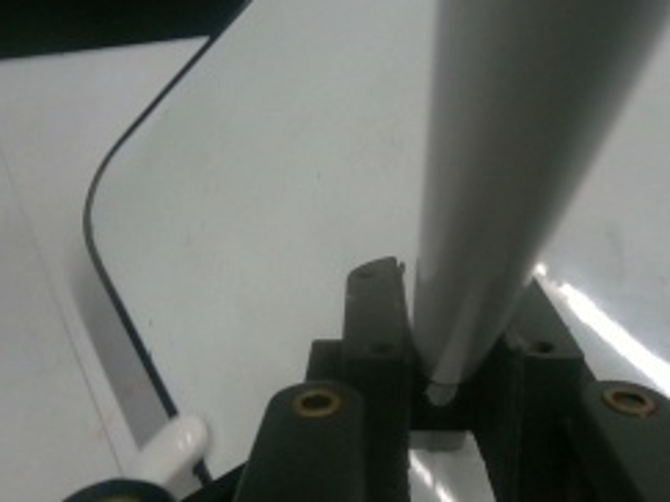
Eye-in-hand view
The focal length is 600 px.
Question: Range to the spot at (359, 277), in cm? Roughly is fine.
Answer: 10 cm.

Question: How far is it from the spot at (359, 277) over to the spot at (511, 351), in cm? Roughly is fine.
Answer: 3 cm.

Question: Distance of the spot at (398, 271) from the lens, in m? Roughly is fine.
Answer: 0.11 m.

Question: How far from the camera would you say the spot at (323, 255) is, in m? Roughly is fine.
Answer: 0.15 m.

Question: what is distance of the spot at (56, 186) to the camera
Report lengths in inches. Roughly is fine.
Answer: 11 in.

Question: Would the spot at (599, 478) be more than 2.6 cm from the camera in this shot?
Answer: Yes.

